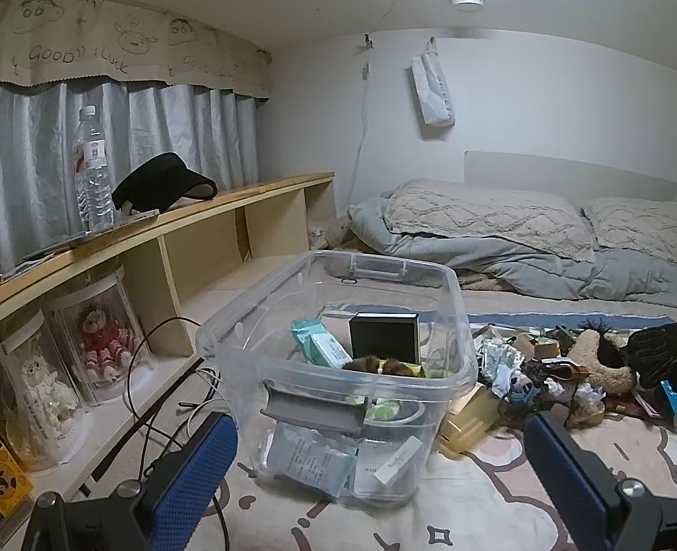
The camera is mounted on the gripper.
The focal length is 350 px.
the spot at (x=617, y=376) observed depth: 38.3cm.
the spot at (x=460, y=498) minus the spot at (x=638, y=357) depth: -5.2cm.
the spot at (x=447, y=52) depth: 115.4cm.
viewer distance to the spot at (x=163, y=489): 6.6cm.
